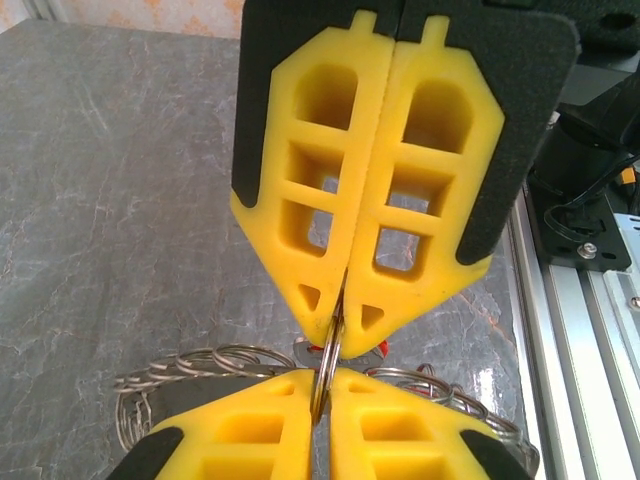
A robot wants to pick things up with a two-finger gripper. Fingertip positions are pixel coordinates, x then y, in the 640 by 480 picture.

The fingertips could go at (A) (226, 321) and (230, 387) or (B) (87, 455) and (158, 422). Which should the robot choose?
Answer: B

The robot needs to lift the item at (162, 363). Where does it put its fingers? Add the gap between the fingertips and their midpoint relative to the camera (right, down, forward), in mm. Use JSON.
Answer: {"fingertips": [[178, 330], [178, 398]], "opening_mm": 48, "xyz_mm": [-91, 82, 262]}

